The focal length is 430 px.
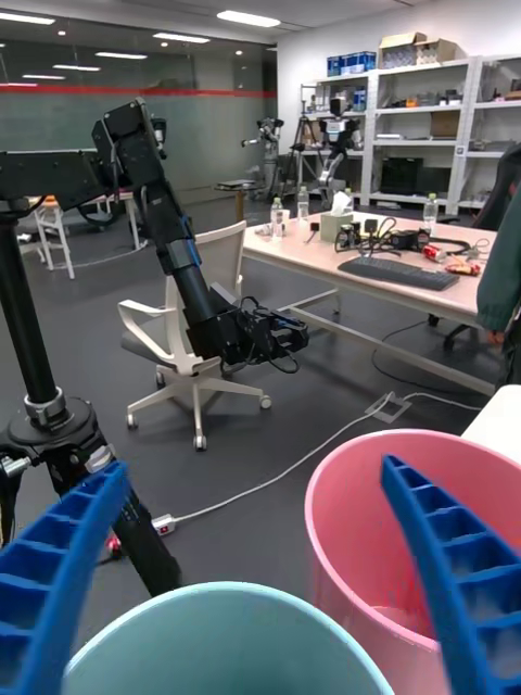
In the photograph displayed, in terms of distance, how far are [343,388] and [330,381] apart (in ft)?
0.299

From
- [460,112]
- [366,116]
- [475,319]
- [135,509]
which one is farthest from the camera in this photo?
[366,116]

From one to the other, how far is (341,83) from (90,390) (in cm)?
656.1

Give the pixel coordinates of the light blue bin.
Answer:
(216, 652)

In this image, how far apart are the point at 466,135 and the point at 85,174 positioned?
22.170 feet

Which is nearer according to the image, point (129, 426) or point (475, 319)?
point (475, 319)

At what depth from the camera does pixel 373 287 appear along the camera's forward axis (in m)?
1.606

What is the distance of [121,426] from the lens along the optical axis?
2.104 metres

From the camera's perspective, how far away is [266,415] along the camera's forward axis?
2.123 meters

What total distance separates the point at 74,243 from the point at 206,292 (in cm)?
583.0

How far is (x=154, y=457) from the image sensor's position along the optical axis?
1.887 m

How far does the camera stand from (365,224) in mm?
2252

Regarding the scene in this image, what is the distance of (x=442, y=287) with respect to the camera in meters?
1.483

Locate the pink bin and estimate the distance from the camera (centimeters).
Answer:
(358, 521), 34.7 centimeters

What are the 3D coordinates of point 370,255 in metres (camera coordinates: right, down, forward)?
(0.480, -0.402, 1.829)

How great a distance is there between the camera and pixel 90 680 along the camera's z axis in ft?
0.652

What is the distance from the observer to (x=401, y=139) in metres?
6.372

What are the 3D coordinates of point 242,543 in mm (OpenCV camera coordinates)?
(-56, 671, 1471)

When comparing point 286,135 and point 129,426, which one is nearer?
point 129,426
